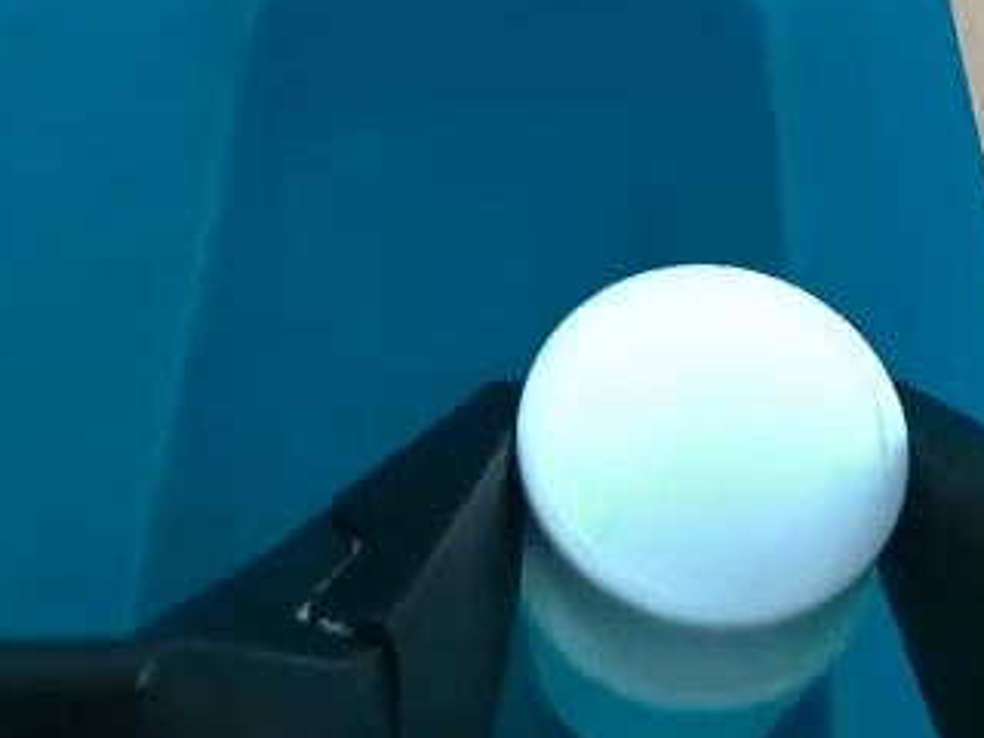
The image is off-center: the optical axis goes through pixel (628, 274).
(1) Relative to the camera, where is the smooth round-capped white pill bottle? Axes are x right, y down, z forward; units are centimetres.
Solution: (0.9, 1.7, 9.0)
